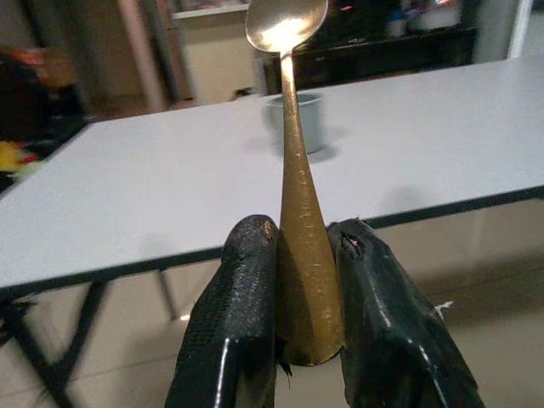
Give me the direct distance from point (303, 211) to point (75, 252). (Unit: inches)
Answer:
They're about 13.0 inches apart.
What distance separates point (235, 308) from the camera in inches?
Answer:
2.4 inches, roughly.
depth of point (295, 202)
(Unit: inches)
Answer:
3.8 inches.
